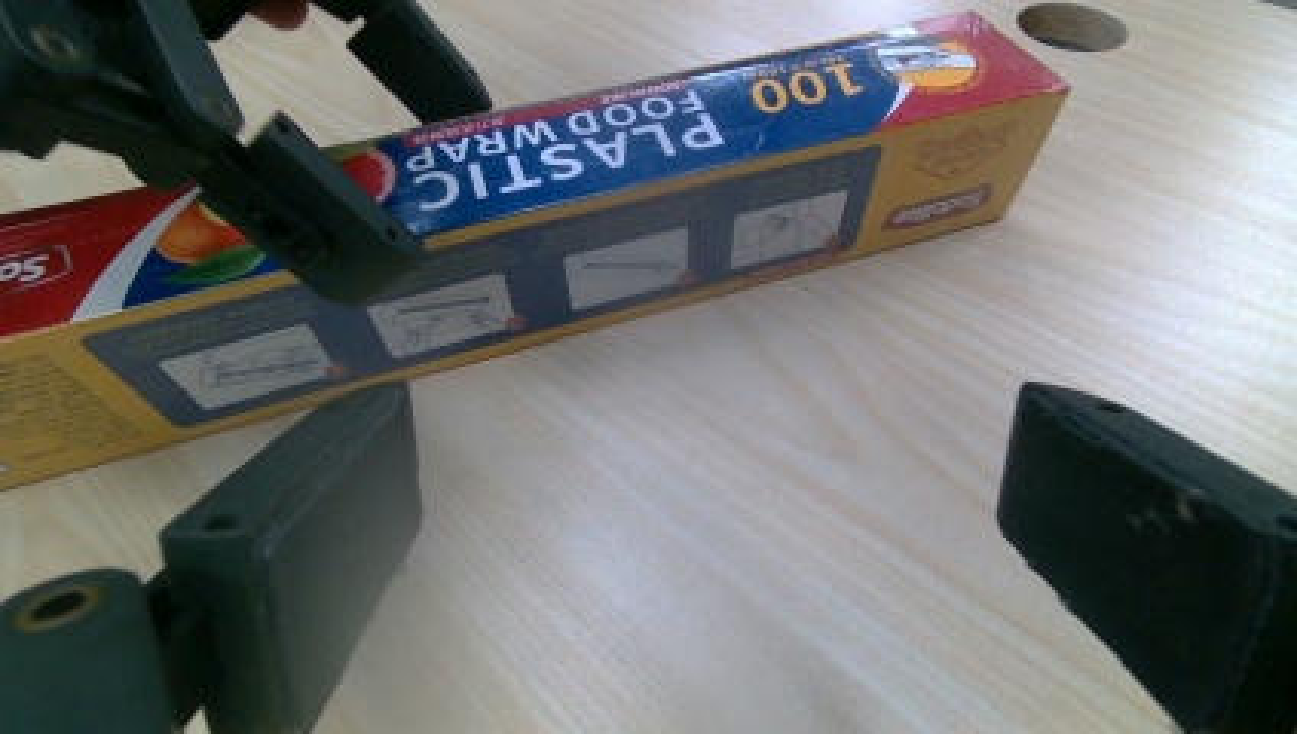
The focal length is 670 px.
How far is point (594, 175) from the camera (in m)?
0.174
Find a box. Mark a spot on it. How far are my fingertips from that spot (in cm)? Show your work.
Where the fingertips would meet: pixel (700, 405), depth ≈ 11.2 cm
Box: pixel (607, 206), depth ≈ 17.5 cm
Ahead = object depth - fingertip depth = 17.5 - 11.2 = 6.3 cm
Right of the fingertips ≈ -1.9 cm
Down from the fingertips ≈ -4.9 cm
Distance = sqrt(ahead^2 + right^2 + down^2) = sqrt(6.3^2 + (-1.9)^2 + (-4.9)^2) = 8.2 cm
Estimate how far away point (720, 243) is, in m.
0.200
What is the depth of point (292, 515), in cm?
6.4
